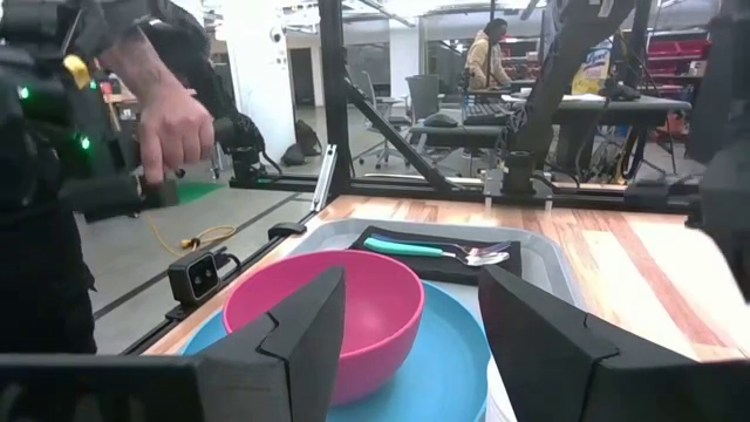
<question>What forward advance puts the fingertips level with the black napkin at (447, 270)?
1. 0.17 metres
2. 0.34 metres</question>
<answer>2. 0.34 metres</answer>
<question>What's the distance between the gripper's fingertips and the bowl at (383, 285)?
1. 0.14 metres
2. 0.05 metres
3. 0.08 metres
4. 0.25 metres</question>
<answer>4. 0.25 metres</answer>
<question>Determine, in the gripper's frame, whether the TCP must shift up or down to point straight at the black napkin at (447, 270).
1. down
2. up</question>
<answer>1. down</answer>
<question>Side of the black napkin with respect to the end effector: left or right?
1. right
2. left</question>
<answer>1. right</answer>
